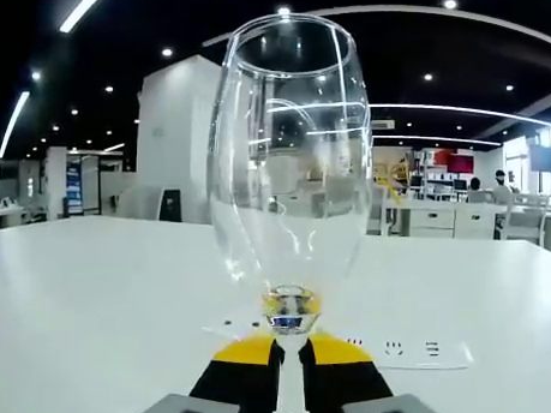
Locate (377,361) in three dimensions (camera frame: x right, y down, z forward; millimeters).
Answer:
(96, 149, 197)

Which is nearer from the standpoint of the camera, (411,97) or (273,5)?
(273,5)

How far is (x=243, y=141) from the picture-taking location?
0.280 ft

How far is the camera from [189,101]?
2.398m

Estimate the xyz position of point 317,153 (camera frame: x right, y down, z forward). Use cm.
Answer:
(1.4, -1.8, 8.5)

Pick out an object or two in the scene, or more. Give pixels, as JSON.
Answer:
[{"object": "glass", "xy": [288, 172]}]

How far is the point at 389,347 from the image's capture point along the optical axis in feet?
0.713

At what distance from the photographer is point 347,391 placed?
6.4 cm

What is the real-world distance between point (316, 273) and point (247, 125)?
0.057m

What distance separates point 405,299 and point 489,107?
5.123 metres

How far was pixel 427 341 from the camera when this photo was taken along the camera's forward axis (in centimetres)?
21.2

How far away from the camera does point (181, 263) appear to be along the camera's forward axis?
0.525 m

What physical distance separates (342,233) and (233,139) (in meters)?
0.050

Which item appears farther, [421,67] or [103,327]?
[421,67]

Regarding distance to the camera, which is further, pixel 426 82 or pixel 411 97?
pixel 411 97

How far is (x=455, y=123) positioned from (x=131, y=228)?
5616 mm

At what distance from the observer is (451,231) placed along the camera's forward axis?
5.222 feet

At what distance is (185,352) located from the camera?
0.221 metres
